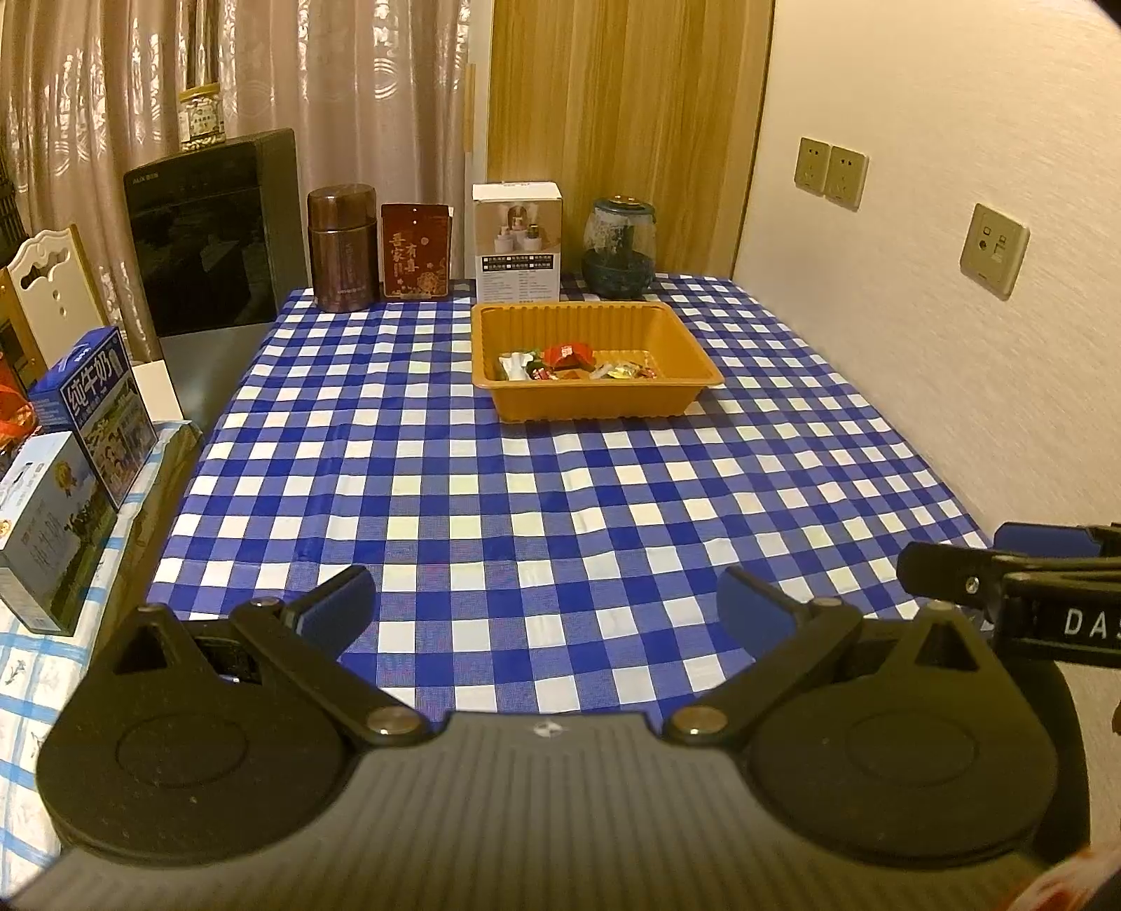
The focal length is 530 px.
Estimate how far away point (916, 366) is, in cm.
56.6
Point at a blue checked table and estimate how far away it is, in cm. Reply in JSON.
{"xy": [561, 491], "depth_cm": 49.7}
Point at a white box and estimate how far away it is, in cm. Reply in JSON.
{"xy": [517, 239], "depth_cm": 75.0}
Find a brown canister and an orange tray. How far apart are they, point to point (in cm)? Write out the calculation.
Brown canister: pixel (342, 246), depth ≈ 71.5 cm
Orange tray: pixel (673, 330), depth ≈ 66.4 cm
Difference across the image ≈ 50.1 cm
Depth difference = 71.5 - 66.4 = 5.1 cm
Total distance = √(difference across the image² + depth difference²) = √(50.1² + 5.1²) = 50.4 cm
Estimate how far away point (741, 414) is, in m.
0.62
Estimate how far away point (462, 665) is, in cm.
34.2
